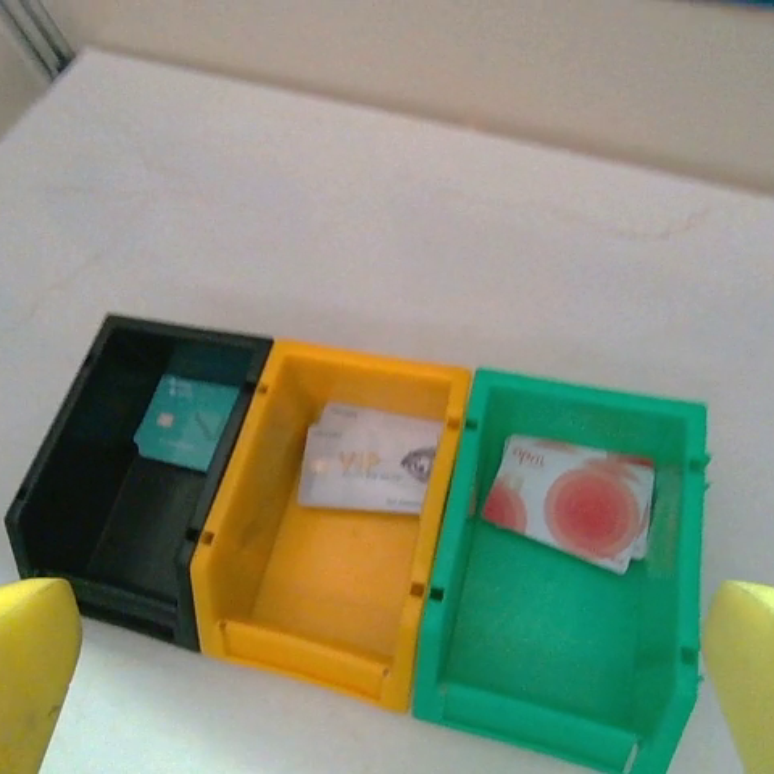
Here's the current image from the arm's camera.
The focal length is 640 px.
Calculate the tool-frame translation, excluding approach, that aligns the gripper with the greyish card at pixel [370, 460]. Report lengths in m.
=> left 0.012, down 0.151
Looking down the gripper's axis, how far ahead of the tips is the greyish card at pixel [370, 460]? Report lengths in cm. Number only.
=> 27.1
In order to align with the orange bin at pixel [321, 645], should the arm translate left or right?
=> left
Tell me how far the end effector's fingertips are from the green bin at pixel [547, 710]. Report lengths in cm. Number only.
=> 25.1
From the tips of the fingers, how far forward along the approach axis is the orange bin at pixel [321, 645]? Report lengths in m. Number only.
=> 0.166
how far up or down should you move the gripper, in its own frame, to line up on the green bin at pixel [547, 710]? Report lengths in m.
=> down 0.200
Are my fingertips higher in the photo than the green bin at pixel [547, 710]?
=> yes
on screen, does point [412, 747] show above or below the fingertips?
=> below
